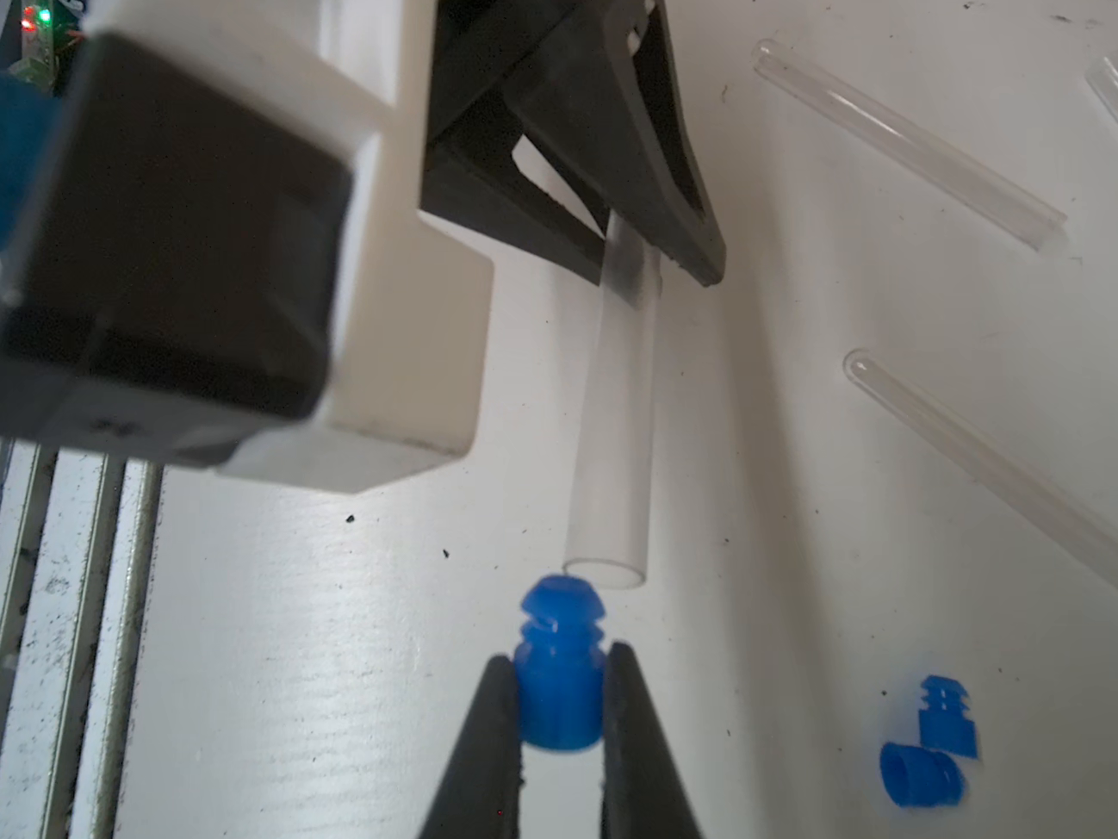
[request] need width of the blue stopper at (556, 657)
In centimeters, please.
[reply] 1.4 centimeters.
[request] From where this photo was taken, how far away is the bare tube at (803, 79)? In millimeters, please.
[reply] 284 millimeters.
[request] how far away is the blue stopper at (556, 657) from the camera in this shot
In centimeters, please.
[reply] 8.8 centimeters.
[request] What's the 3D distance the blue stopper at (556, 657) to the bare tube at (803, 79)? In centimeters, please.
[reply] 28.8 centimeters.
